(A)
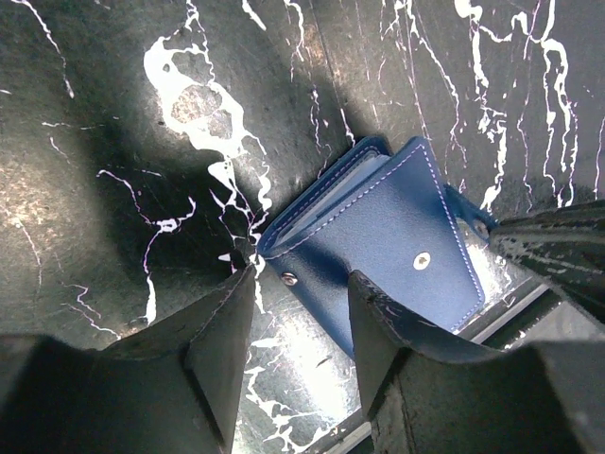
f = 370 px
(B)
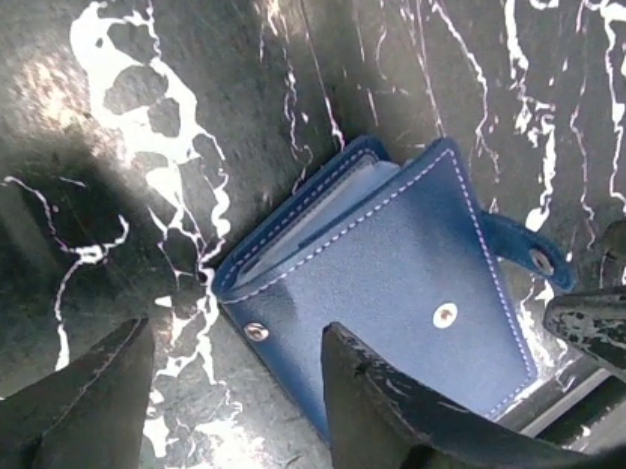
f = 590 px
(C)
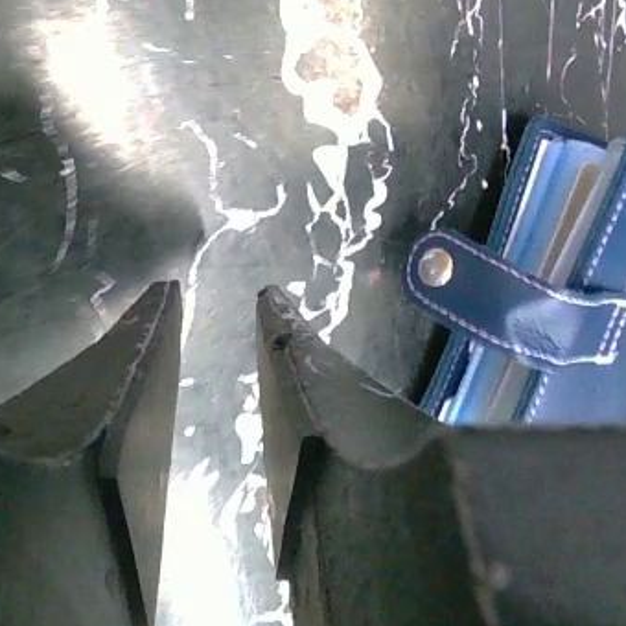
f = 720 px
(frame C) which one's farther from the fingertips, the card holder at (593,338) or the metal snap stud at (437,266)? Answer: the card holder
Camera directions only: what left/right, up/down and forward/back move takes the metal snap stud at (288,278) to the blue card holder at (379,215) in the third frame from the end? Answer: 1.4 in right, 1.0 in up and 0.2 in forward
